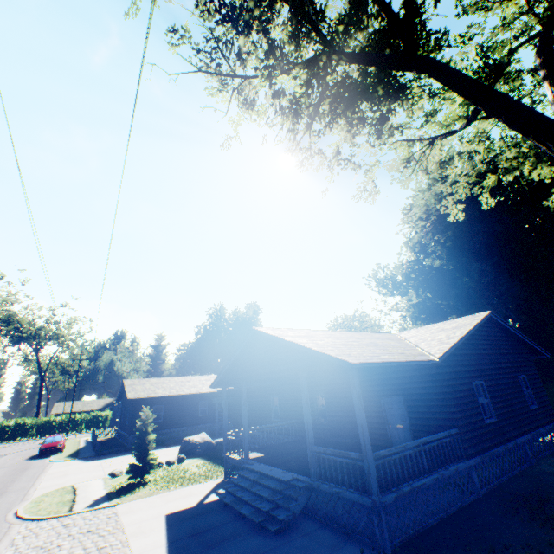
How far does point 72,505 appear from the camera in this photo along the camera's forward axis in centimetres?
1199

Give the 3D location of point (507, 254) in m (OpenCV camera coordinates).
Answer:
(20.39, -1.95, 24.48)

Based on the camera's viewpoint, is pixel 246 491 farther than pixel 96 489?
No

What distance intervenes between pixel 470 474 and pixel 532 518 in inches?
78.0

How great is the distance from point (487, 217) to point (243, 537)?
28514mm

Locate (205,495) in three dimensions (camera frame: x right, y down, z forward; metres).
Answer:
(-3.11, 9.51, 12.05)

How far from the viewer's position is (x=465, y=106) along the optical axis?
10016 millimetres

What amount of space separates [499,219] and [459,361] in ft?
65.3

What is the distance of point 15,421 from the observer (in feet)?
153

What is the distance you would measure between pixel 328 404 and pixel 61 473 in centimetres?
1865

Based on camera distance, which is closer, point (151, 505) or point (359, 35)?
point (359, 35)

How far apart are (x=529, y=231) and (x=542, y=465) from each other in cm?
2352

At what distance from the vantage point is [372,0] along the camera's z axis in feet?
23.0

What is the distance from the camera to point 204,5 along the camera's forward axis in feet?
26.3

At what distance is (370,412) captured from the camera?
43.9 ft

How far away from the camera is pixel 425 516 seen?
27.9ft

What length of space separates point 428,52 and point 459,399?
12.1 m

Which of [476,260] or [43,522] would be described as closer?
[43,522]

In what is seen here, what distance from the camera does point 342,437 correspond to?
47.9ft

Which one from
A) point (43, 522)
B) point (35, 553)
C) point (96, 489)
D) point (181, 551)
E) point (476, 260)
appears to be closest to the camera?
point (181, 551)

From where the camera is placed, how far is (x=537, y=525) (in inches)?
293

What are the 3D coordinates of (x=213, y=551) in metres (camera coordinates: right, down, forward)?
(-1.75, 7.58, 7.64)

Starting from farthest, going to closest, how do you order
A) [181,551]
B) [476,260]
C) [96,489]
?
[476,260] > [96,489] > [181,551]
